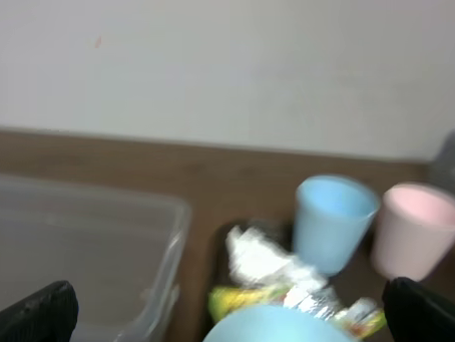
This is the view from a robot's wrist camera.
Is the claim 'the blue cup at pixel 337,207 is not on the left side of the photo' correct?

yes

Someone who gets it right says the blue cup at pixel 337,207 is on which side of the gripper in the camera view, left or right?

right

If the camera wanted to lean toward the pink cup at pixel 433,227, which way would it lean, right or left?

right

